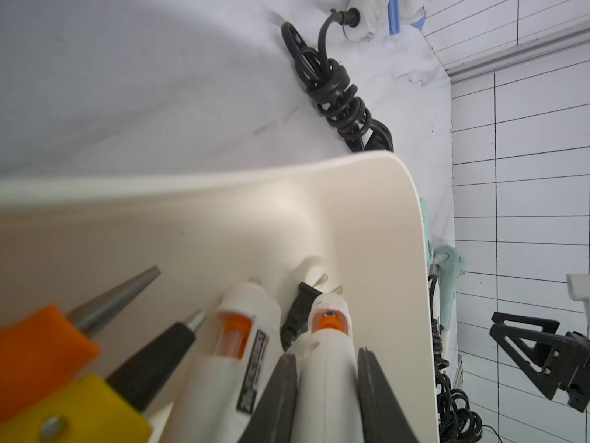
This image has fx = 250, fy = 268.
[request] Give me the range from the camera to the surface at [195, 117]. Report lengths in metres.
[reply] Estimated at 0.120 m.
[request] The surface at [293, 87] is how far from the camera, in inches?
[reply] The surface at [293, 87] sits about 6.6 in away.
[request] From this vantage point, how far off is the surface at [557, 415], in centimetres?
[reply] About 51.2 cm.
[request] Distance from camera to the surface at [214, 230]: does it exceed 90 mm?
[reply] yep
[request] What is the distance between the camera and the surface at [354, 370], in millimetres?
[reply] 77 mm.
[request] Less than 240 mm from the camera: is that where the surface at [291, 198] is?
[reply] yep
